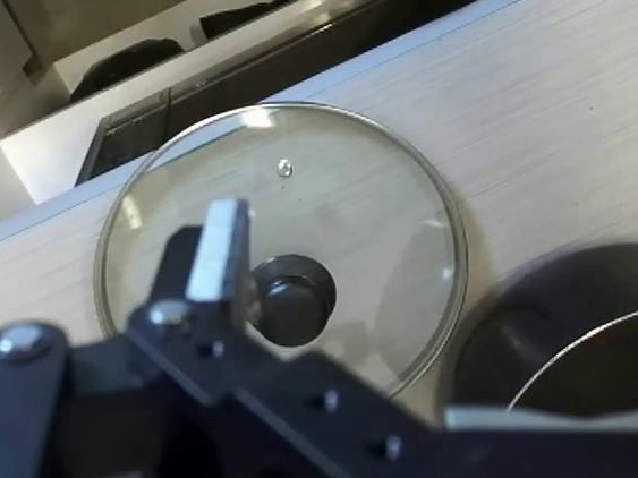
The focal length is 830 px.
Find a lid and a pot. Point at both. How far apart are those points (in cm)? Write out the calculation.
Lid: at (372, 215), depth ~ 55.3 cm
Pot: at (577, 305), depth ~ 51.8 cm
Offset across the image ~ 13.6 cm
Depth offset = 55.3 - 51.8 = 3.5 cm
Total distance = sqrt(offset across the image**2 + depth offset**2) = sqrt(13.6**2 + 3.5**2) = 14.0 cm
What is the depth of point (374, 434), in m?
0.086
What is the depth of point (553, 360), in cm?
48.6
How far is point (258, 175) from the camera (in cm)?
53.9
